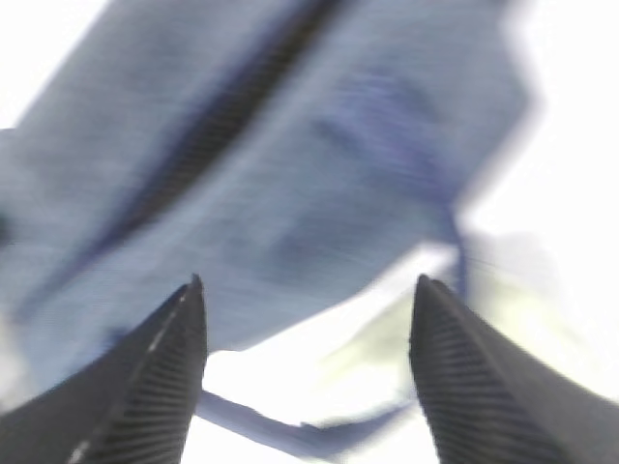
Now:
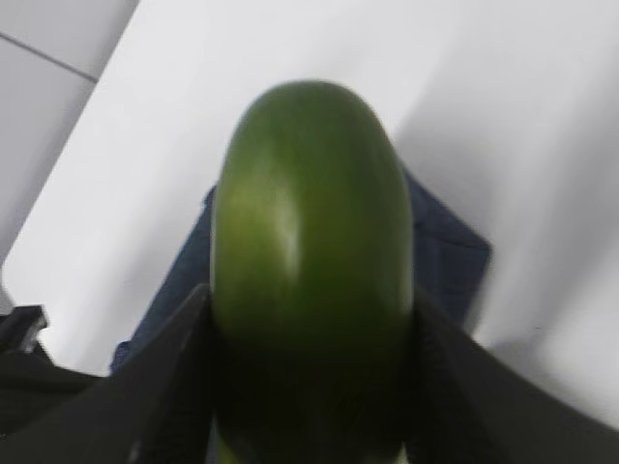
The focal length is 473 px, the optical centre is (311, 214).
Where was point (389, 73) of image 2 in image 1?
out of view
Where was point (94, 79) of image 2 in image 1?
out of view
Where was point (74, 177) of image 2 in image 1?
out of view
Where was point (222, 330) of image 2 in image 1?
on the gripper
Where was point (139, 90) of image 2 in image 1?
out of view
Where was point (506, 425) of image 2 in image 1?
on the gripper
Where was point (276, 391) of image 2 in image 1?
moved
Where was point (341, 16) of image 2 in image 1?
out of view
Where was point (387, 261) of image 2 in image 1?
moved
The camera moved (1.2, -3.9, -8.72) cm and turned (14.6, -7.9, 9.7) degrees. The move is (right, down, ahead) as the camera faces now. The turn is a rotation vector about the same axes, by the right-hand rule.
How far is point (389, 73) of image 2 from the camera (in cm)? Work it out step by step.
Match in image 1: out of view, so can't triangulate
Depth by eye ≈ 43.1 cm
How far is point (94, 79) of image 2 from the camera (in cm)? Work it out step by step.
Match in image 1: out of view, so can't triangulate
Depth by eye ≈ 65.1 cm
